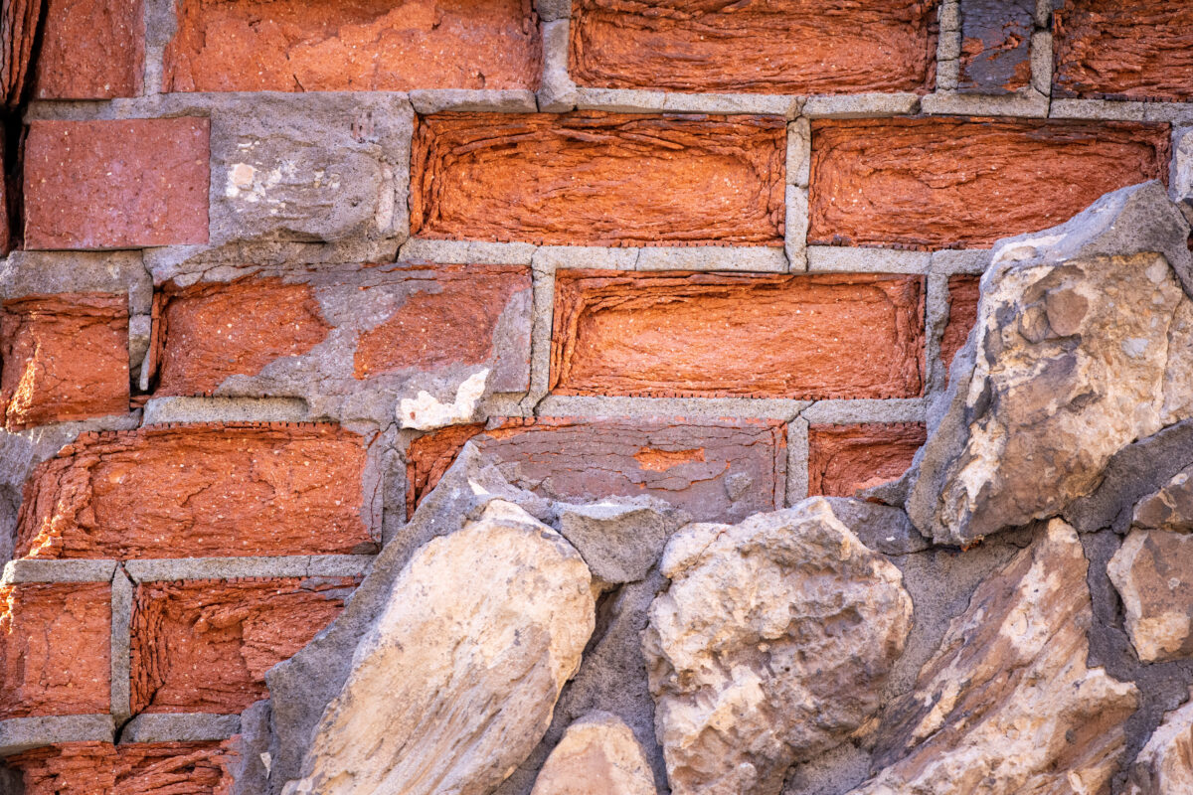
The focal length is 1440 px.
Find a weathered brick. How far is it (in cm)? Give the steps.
Pixel: (625, 460)
Edges: (411, 449), (782, 467)
Span in pixels = √((782 − 411)² + (467 − 449)²) = 371 px
True span ≈ 23.5 cm
Distance = focal length × true span ÷ span in pixels = 1440 × 23.5 ÷ 371 = 91.2 cm
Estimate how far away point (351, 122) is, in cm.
91.3
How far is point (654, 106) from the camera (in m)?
0.92
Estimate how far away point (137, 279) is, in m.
0.92
